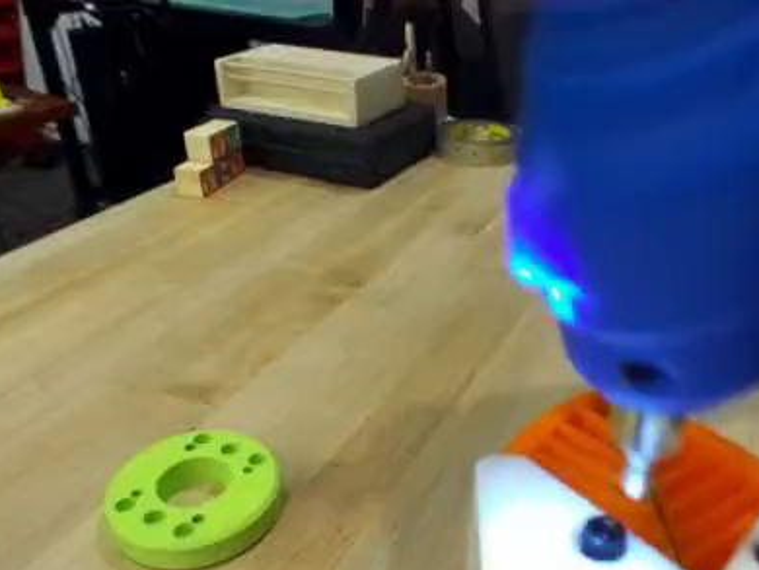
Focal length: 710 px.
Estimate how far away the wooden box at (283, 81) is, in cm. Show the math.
Physical size: about 21.8 cm
Endpoints: (217, 73), (404, 97)
Size in pixels = sqrt((404 - 217)^2 + (97 - 73)^2) = 189 px
Distance from the camera = focal length * physical size / size in pixels = 710 * 21.8 / 189 = 81.9 cm
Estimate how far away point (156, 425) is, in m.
0.440
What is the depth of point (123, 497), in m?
0.361
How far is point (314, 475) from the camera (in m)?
0.406
